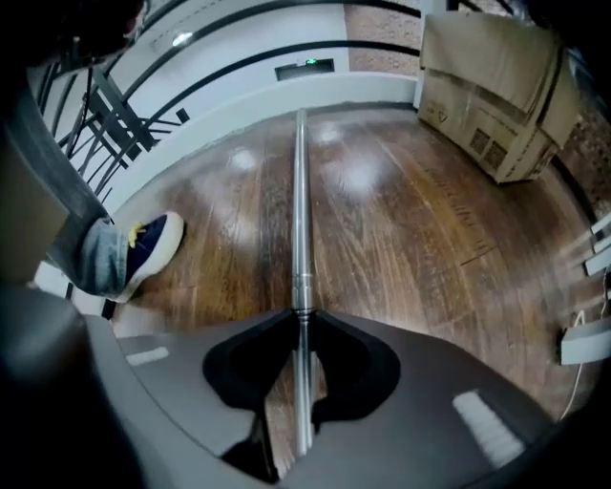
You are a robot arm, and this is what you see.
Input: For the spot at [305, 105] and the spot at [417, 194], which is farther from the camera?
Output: the spot at [305, 105]
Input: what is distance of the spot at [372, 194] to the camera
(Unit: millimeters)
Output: ~179 mm
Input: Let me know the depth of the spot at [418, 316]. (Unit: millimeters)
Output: ~105 mm
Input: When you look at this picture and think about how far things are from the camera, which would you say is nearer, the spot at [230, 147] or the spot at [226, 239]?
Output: the spot at [226, 239]
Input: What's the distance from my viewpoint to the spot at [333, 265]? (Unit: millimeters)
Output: ~146 mm
